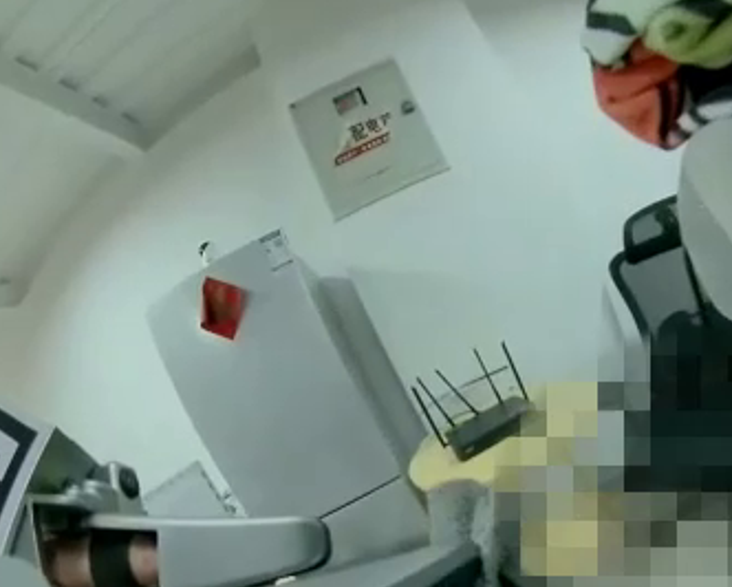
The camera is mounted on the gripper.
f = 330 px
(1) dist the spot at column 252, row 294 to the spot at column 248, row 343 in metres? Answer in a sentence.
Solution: Measured in 3D, the distance from the spot at column 252, row 294 to the spot at column 248, row 343 is 0.15 meters.
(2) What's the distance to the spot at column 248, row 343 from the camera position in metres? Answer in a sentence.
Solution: From the lens, the spot at column 248, row 343 is about 1.06 meters away.
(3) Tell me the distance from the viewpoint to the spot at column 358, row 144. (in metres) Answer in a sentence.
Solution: The estimated depth of the spot at column 358, row 144 from the camera is 1.43 meters.
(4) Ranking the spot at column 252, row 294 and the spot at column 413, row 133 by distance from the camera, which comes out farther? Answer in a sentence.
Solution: Measured from the camera, the farther of the spot at column 252, row 294 and the spot at column 413, row 133 is the spot at column 413, row 133.
